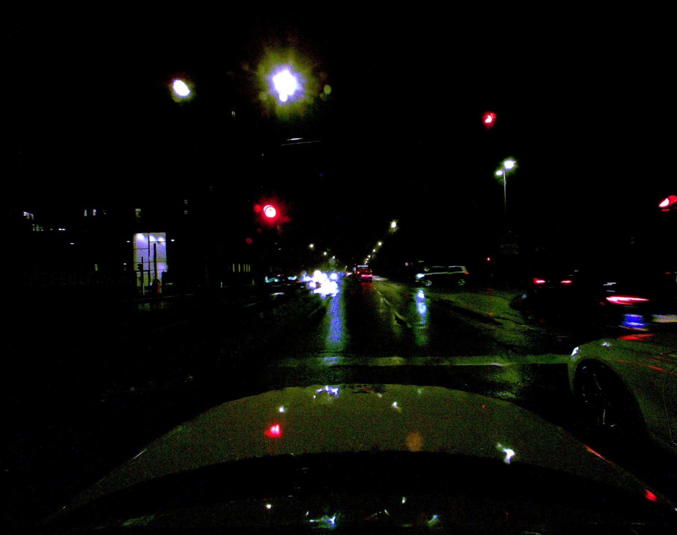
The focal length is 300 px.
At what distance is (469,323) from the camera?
8359 millimetres

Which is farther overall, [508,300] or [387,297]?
[387,297]

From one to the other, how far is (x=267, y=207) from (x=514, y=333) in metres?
7.46

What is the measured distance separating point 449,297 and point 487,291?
15.3ft

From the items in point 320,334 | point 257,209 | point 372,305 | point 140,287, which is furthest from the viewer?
point 140,287

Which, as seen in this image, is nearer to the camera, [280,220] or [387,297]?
[280,220]

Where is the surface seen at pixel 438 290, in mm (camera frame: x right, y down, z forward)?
(7335, 1683, 20906)

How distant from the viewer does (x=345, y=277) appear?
139ft

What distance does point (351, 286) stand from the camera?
42377 mm

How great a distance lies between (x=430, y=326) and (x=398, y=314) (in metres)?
2.61

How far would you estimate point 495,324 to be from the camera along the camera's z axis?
807 cm

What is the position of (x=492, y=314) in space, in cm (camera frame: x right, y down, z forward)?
(536, 159, 986)

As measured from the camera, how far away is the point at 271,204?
29.7 ft

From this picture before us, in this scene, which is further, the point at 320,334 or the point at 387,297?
the point at 387,297

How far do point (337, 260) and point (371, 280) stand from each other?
6067mm

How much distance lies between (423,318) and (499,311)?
3374 millimetres

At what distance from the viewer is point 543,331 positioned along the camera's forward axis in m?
6.94

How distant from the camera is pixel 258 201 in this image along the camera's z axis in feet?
29.7

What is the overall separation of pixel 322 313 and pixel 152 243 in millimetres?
25310

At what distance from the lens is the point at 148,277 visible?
118ft

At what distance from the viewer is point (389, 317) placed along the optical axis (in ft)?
33.0

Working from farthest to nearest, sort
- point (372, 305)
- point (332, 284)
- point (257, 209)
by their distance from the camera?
1. point (332, 284)
2. point (372, 305)
3. point (257, 209)

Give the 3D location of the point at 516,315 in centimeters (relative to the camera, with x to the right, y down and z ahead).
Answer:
(594, 159, 938)
